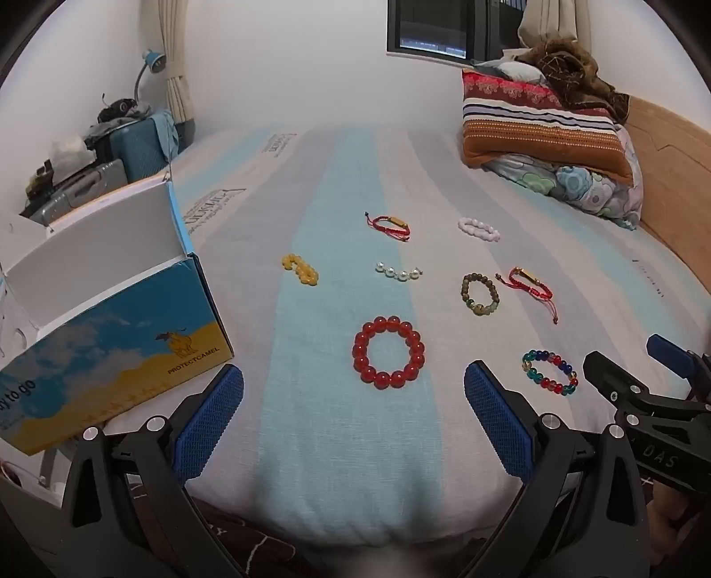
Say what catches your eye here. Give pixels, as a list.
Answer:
- red bead bracelet [389, 352]
- open blue-and-yellow box [111, 329]
- multicolour bead bracelet [550, 372]

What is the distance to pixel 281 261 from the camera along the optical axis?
1.148 feet

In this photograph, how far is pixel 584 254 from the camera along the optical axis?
420mm

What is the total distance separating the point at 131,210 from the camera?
268mm

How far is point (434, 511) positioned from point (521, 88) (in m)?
1.206

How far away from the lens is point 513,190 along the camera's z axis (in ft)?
2.366

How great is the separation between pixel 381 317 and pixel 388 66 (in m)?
1.243

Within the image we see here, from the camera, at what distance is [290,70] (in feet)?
3.034

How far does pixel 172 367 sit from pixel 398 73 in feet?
4.443

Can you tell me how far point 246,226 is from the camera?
16.87 inches

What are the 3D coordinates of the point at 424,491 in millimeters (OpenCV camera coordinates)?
(52, 147, 158)

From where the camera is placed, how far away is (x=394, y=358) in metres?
0.246

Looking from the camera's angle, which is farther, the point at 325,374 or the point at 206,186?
the point at 206,186

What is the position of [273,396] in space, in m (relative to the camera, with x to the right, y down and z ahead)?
(-0.067, 0.088, 0.212)

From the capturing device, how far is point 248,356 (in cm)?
24.0

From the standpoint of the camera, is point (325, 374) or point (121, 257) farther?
point (121, 257)

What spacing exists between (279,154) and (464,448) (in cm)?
98.2

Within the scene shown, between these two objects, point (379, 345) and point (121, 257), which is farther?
point (121, 257)
